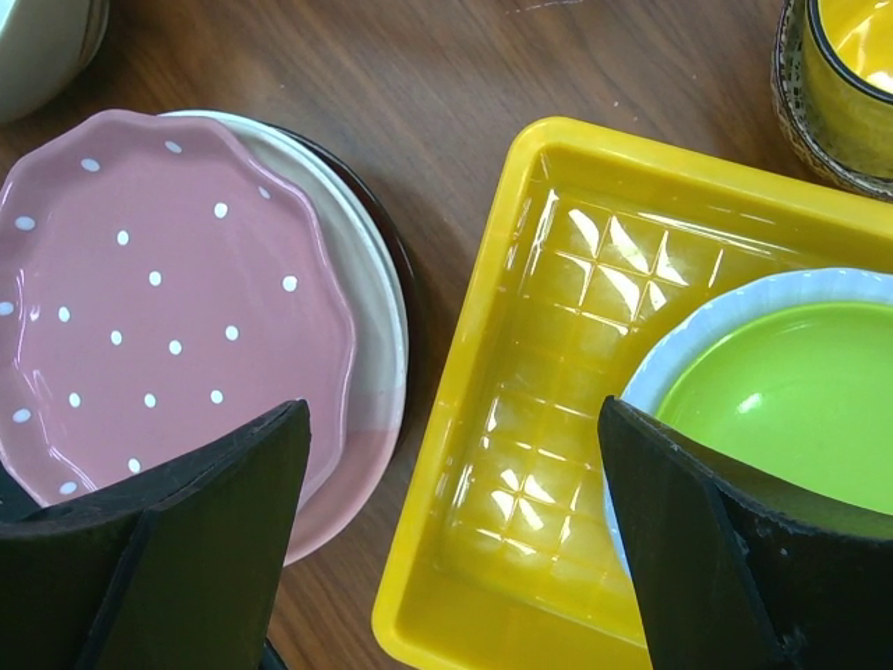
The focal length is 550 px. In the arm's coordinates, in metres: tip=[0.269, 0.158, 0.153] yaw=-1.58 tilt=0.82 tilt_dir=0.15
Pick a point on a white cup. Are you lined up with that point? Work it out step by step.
White cup: pixel (50, 38)
Where the gripper would land, going straight down: (496, 362)
Error right in the image ≈ -0.199 m
Error up in the image ≈ 0.148 m
Image right, in the arm's axes = (cos(yaw), sin(yaw)) = (cos(-1.58), sin(-1.58)) = (-0.009, -1.000)
Image up, in the arm's axes = (-sin(yaw), cos(yaw)) = (1.000, -0.009)
Move = error right × image right + error up × image up = -0.199 × (-0.009, -1.000) + 0.148 × (1.000, -0.009) = (0.150, 0.198) m
Target = tip + move = (0.269, 0.158) + (0.150, 0.198) = (0.419, 0.356) m
Distance to move = √(0.150² + 0.198²) = 0.248 m
Lined up (within 0.02 m)? 0.248 ≥ 0.02, so no
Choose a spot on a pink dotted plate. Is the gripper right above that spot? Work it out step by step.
Pink dotted plate: pixel (175, 306)
Where the gripper would land, going straight down: (496, 362)
Error right in the image ≈ -0.136 m
Error up in the image ≈ 0.027 m
Image right, in the arm's axes = (cos(yaw), sin(yaw)) = (cos(-1.58), sin(-1.58)) = (-0.009, -1.000)
Image up, in the arm's axes = (-sin(yaw), cos(yaw)) = (1.000, -0.009)
Move = error right × image right + error up × image up = -0.136 × (-0.009, -1.000) + 0.027 × (1.000, -0.009) = (0.028, 0.136) m
Target = tip + move = (0.269, 0.158) + (0.028, 0.136) = (0.297, 0.294) m
Distance to move = √(0.028² + 0.136²) = 0.139 m
Lined up (within 0.02 m)? 0.139 ≥ 0.02, so no
